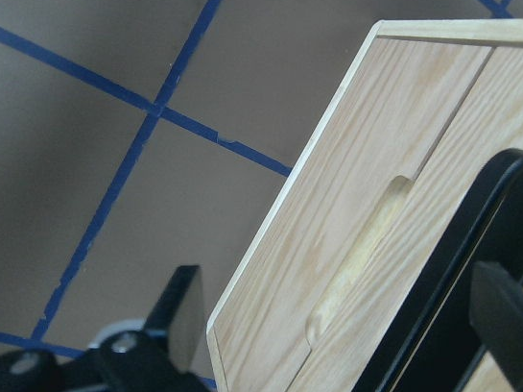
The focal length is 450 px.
In this image, the handle seen at <458, 276> sits on the gripper's right.
The gripper's remaining advance to be level with the handle seen at <458, 276> is 1.7 cm.
